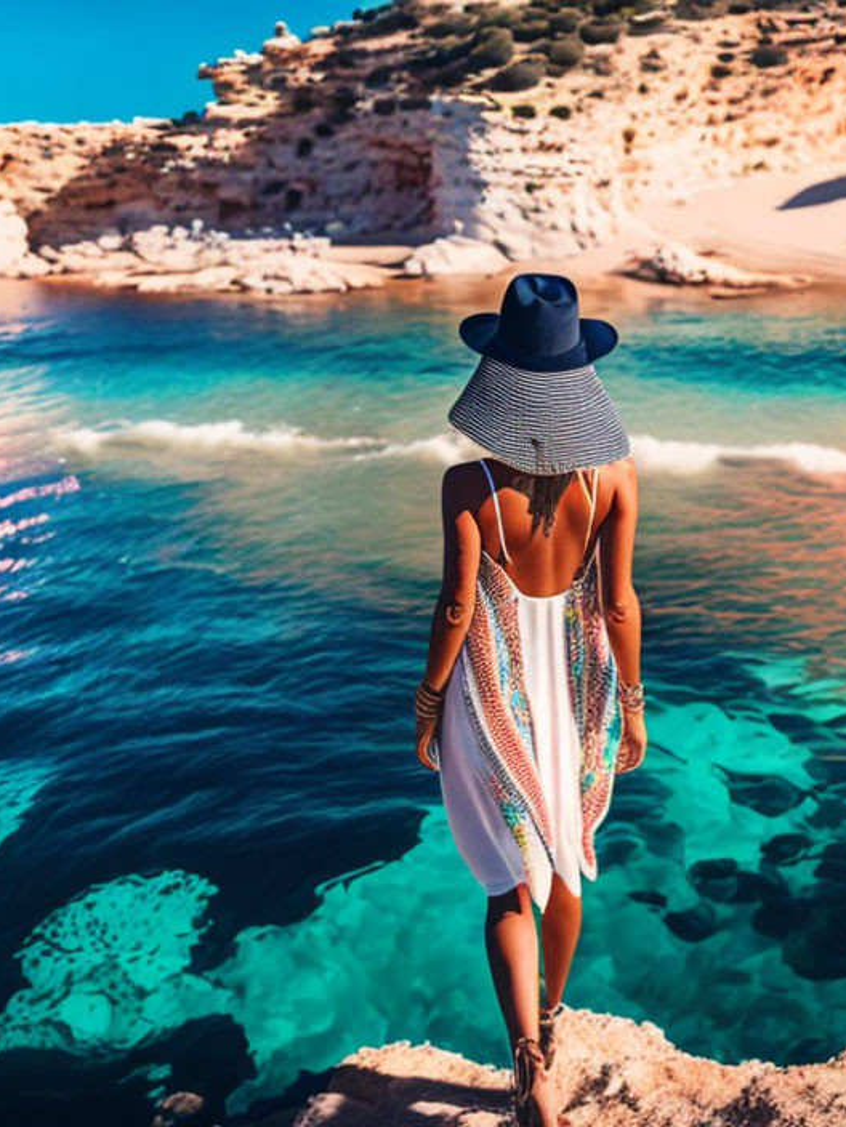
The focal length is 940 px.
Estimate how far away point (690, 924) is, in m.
3.78
